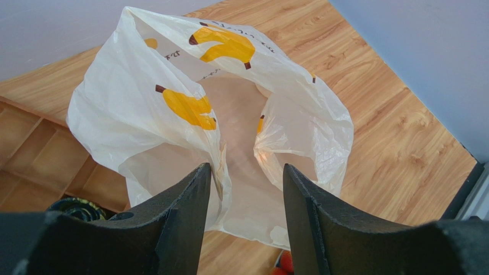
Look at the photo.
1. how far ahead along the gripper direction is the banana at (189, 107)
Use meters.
Around 0.032 m
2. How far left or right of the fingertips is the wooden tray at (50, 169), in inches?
Left by 12.0 in
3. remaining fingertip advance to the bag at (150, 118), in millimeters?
Around 31 mm
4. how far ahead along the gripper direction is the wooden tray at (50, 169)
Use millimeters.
Around 123 mm
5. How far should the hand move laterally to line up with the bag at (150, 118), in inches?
Left by 2.5 in
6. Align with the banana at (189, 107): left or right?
Left
